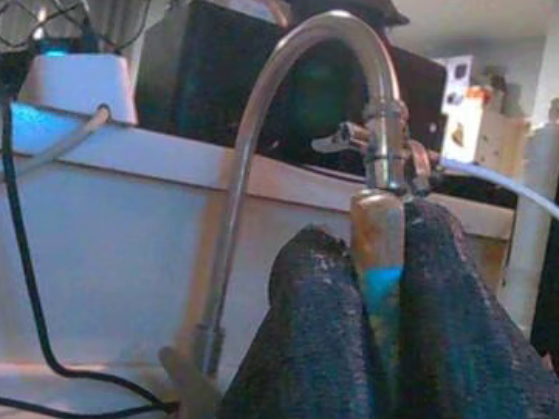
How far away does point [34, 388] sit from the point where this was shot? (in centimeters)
48.6 centimetres
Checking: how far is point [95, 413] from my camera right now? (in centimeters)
50.3 centimetres
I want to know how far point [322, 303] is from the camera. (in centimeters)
7.3 centimetres
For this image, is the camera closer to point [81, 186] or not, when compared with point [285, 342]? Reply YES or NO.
NO
